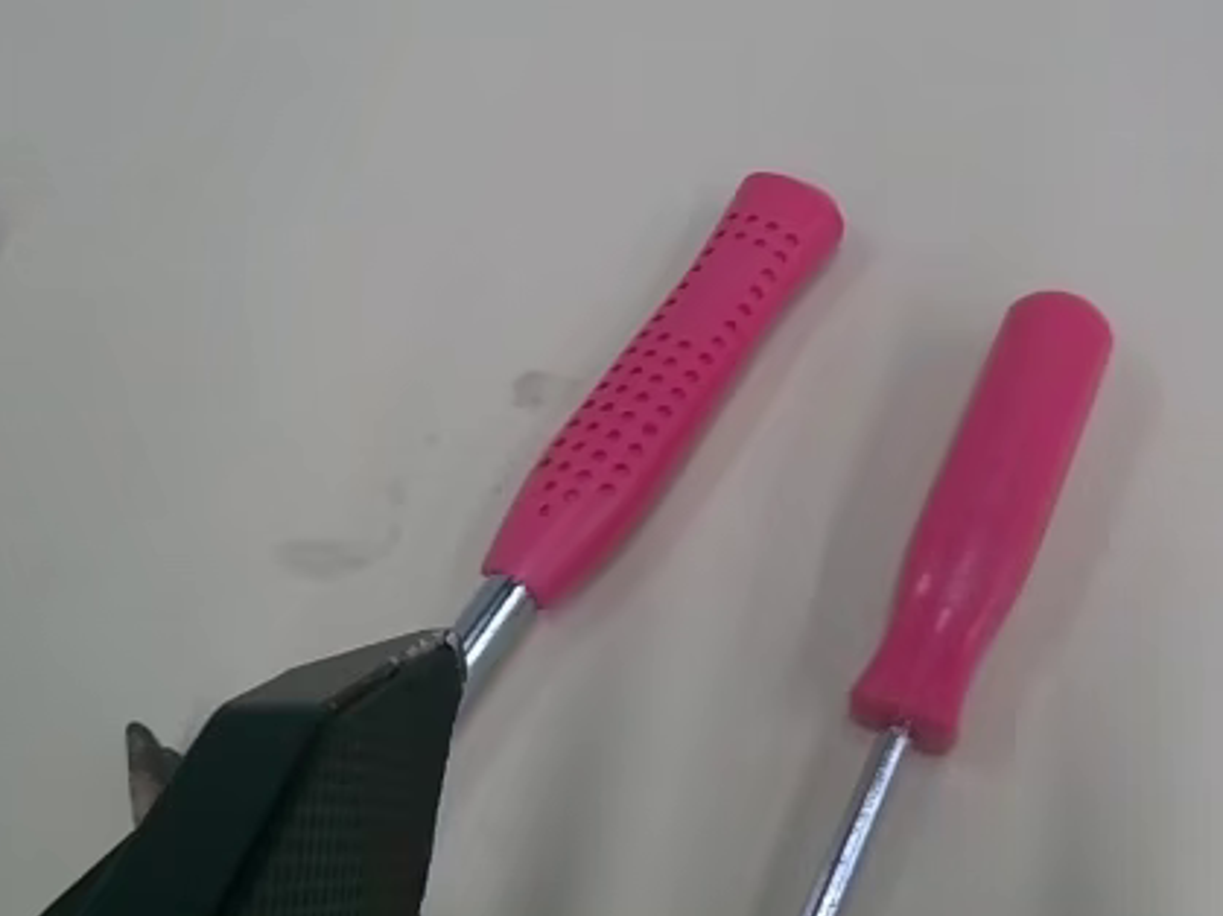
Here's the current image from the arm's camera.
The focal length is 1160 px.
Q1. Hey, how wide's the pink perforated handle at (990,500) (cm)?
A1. 1.9

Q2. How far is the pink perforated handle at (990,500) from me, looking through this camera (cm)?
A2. 18.4

